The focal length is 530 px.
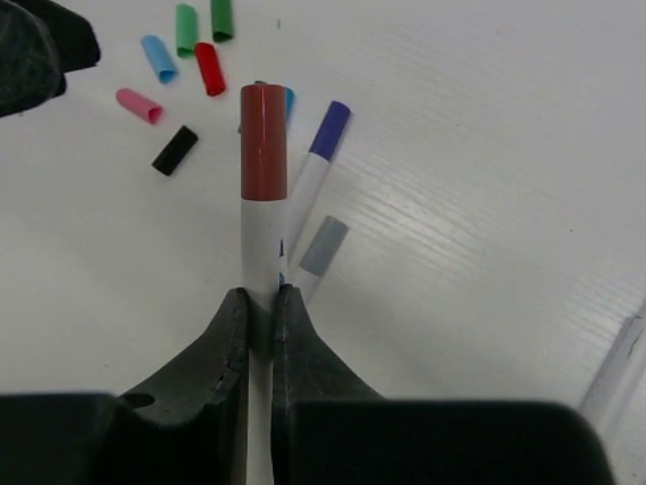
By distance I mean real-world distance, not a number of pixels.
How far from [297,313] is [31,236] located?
27.8 centimetres

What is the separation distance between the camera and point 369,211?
26.6 centimetres

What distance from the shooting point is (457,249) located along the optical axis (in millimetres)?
252

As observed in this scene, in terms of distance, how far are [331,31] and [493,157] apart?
112mm

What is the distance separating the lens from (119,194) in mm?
311

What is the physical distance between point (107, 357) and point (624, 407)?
0.854 feet

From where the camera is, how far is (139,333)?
295 millimetres

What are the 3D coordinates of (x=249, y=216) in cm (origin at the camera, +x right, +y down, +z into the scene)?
(-1.9, -0.7, 13.6)

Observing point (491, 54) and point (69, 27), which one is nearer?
point (69, 27)

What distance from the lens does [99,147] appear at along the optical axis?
0.320 m

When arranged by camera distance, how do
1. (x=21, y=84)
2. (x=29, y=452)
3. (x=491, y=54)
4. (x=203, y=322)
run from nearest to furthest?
(x=29, y=452) → (x=21, y=84) → (x=491, y=54) → (x=203, y=322)

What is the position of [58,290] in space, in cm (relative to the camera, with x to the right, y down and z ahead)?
(-16.5, 3.0, 31.5)

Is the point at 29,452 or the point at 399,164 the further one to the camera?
the point at 399,164

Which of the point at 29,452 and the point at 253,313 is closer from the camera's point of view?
the point at 29,452

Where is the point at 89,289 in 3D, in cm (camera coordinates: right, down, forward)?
(-14.2, 2.9, 30.9)

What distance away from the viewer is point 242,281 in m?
0.140

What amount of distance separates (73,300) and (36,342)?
0.038m

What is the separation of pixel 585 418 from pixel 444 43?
0.185 meters

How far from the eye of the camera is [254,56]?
29.7 centimetres

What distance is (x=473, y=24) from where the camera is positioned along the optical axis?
0.867 feet

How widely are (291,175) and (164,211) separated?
3.15 inches

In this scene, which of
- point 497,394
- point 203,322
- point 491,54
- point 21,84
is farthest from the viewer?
point 203,322

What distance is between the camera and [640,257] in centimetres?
23.0
